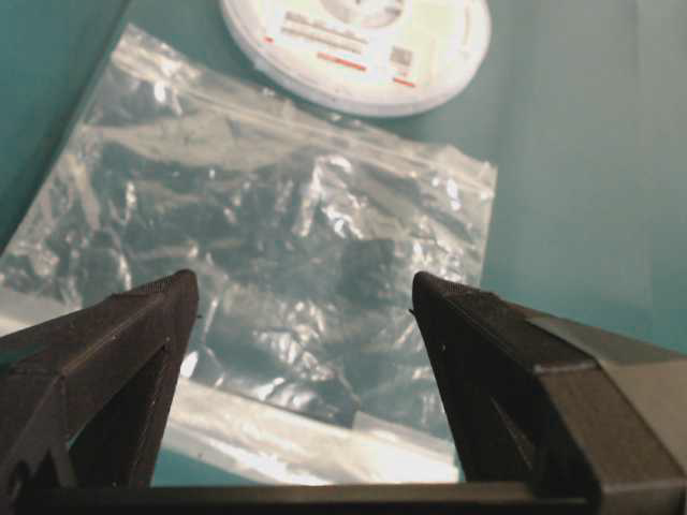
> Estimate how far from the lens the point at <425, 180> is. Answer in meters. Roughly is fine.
0.39 meters.
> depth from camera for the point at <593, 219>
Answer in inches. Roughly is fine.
16 inches.
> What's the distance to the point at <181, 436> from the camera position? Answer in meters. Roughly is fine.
0.30 meters.
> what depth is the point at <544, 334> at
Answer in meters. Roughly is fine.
0.10 meters.
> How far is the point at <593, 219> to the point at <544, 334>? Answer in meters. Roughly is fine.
0.33 meters.
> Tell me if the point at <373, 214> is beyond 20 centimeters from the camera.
Yes.
